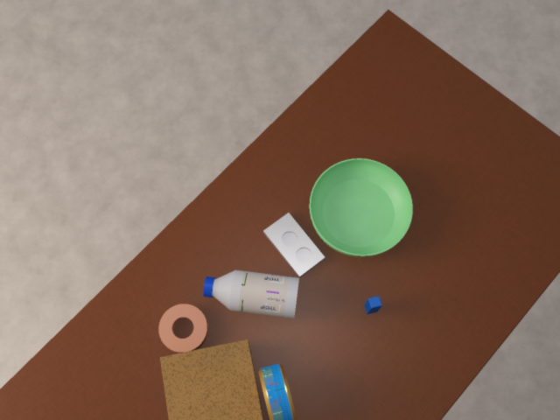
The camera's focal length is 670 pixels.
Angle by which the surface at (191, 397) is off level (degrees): 0
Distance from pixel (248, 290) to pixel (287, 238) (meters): 0.122
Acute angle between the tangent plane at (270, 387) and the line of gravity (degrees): 75
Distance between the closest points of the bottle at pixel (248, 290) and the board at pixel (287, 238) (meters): 0.012
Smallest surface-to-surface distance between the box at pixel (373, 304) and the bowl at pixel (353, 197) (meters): 0.064
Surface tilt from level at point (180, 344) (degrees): 0
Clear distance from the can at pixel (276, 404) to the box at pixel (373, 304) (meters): 0.150
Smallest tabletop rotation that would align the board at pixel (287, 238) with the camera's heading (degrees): 37
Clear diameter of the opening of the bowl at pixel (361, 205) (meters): 0.154
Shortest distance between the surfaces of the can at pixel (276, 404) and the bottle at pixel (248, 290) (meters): 0.069
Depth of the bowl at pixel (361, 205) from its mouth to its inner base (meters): 0.033
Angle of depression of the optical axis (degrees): 71
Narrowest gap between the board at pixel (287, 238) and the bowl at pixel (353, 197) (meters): 0.018
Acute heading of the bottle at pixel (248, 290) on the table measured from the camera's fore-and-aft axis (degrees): 83
